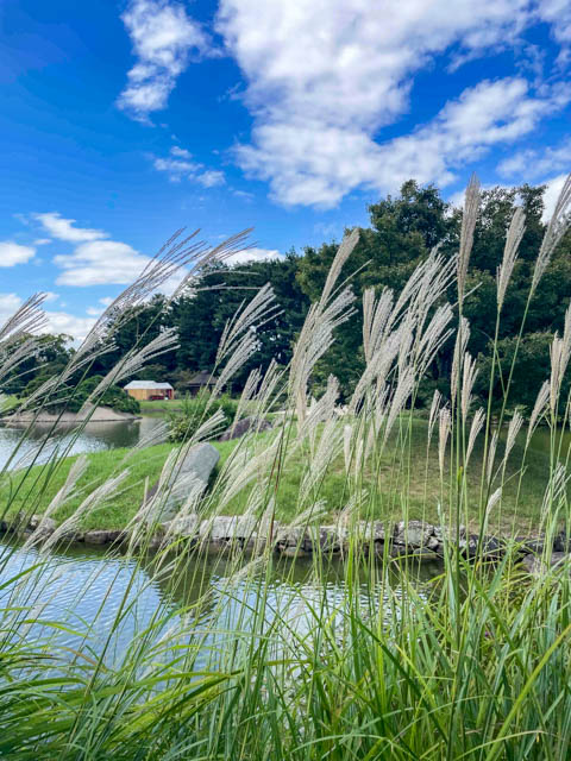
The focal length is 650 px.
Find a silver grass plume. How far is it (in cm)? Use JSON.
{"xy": [468, 233], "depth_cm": 122.2}
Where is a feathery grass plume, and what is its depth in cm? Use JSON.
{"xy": [315, 344], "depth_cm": 139.1}
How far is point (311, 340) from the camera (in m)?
1.390
